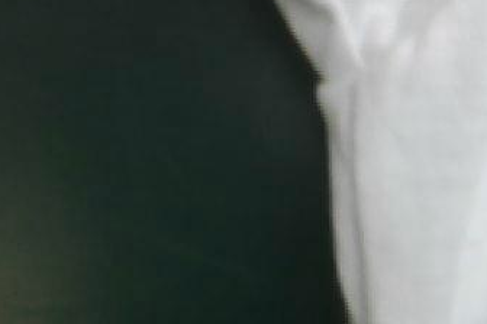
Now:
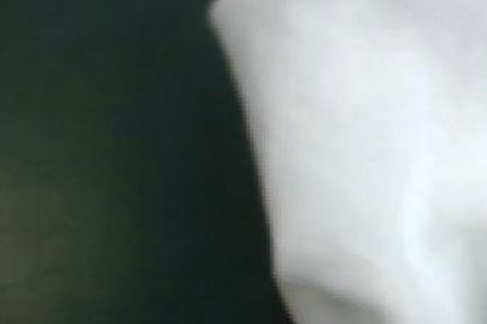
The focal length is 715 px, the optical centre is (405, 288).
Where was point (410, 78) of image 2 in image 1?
out of view
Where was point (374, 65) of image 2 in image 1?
out of view
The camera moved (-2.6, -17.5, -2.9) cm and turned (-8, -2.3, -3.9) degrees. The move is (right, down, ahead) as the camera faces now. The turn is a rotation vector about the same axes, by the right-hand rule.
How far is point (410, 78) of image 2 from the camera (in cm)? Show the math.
Match in image 1: out of view, so can't triangulate
Estimated depth ~ 11.0 cm
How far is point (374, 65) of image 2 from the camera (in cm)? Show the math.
Match in image 1: out of view, so can't triangulate
Estimated depth ~ 10.7 cm
